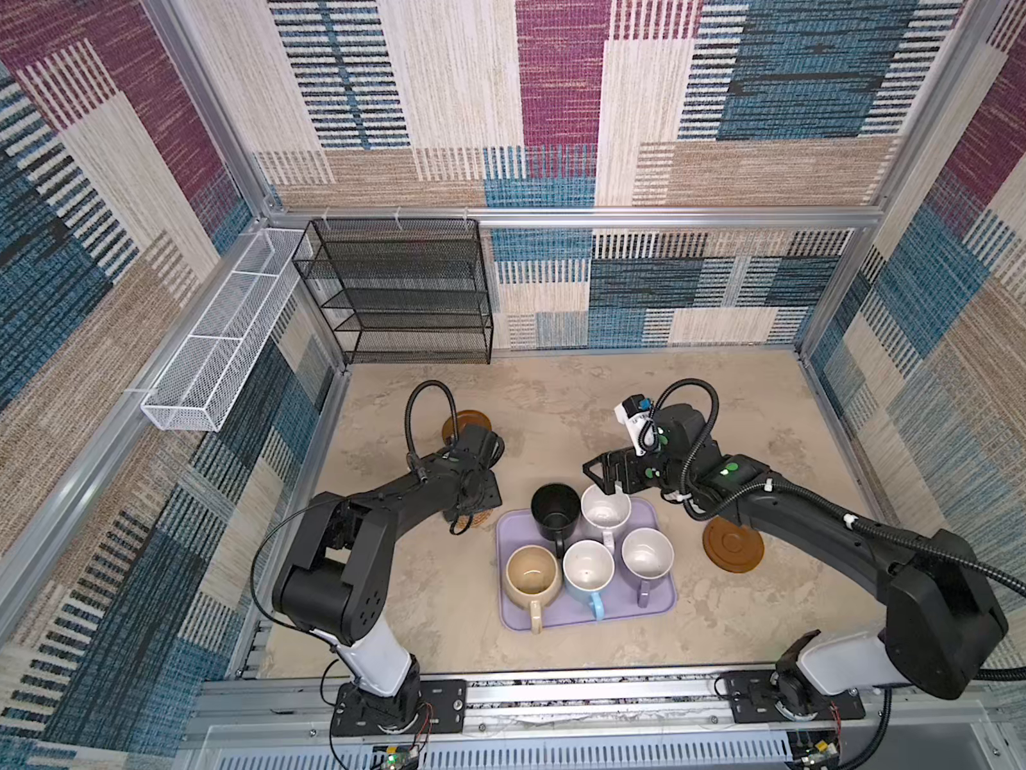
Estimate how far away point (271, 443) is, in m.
0.969
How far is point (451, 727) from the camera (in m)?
0.730
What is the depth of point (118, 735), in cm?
62.8
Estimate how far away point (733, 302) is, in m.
1.171
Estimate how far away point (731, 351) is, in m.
1.245
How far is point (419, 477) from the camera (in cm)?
60.9
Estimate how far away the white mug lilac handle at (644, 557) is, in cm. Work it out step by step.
Physical size: about 10.6 cm
Edge pixels: (629, 584), (660, 530)
Size in pixels = sqrt((660 - 629)^2 + (584 - 530)^2) = 62 px
Focal length: about 490 px
Distance from the camera = focal length * physical size / size in pixels = 490 * 10.6 / 62 = 83.8 cm
